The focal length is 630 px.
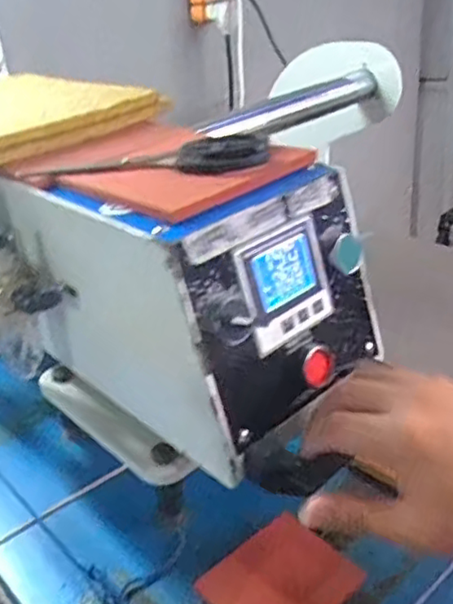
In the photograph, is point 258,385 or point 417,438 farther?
point 258,385

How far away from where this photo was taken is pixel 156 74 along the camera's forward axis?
1.266 m

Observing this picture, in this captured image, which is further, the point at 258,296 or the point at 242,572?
the point at 242,572

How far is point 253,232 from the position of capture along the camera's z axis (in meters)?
0.388

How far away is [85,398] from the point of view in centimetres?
54.1

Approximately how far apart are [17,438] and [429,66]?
1.591 m

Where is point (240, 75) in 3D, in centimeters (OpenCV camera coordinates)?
(2.7, -43.1, 120.3)

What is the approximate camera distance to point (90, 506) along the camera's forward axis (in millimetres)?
522

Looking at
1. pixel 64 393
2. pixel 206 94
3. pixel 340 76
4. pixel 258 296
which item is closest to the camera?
pixel 258 296

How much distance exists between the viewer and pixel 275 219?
1.314ft

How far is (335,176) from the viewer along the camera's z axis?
1.427 ft

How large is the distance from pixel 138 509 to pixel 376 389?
24.4cm

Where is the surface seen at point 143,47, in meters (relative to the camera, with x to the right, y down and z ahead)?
(-0.161, -0.495, 1.223)

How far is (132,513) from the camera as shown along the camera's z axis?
0.512 m

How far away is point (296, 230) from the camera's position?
414 mm

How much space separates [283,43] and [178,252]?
2181 mm

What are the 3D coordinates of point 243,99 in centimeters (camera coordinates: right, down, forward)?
(3.3, -39.6, 124.0)

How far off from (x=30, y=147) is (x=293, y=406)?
28.8cm

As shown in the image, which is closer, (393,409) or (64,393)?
(393,409)

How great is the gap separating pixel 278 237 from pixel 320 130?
709 mm

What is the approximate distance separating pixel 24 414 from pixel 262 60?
822 mm

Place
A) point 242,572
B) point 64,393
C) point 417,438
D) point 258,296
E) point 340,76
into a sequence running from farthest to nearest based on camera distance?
point 340,76, point 64,393, point 242,572, point 258,296, point 417,438

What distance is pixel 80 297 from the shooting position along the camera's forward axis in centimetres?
46.5
